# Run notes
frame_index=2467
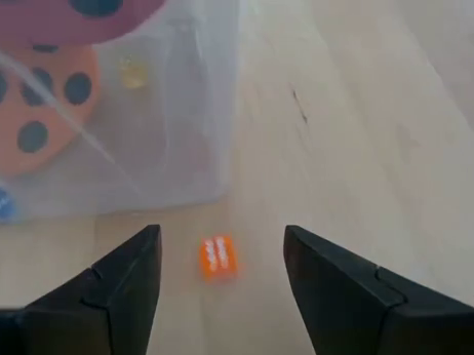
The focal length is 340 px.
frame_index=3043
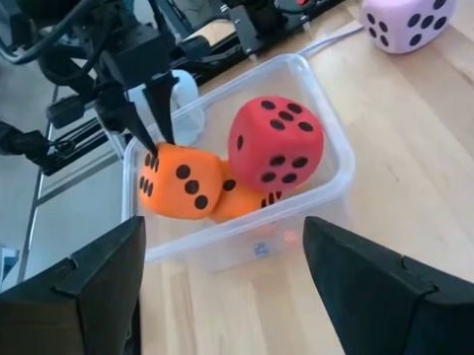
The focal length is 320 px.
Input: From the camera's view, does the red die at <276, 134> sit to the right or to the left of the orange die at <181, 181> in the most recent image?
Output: Right.
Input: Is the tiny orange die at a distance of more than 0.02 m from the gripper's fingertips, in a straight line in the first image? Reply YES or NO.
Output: YES.
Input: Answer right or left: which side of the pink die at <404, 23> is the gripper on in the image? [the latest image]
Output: Left.
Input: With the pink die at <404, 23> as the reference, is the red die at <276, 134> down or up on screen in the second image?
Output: Down.
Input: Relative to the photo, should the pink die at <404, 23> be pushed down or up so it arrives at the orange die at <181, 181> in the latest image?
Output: Down.
